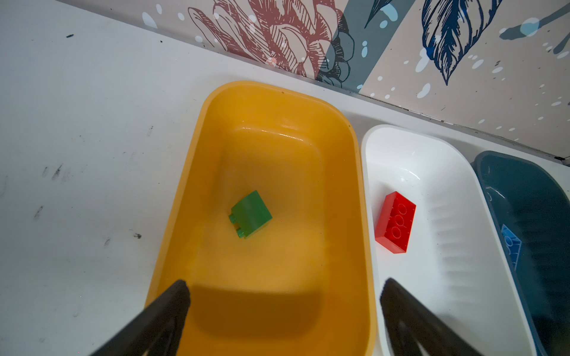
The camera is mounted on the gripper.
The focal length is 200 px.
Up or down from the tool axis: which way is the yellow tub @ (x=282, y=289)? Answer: down
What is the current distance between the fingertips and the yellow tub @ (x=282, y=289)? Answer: roughly 12.4 cm
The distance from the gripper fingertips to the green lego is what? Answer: roughly 10.7 cm
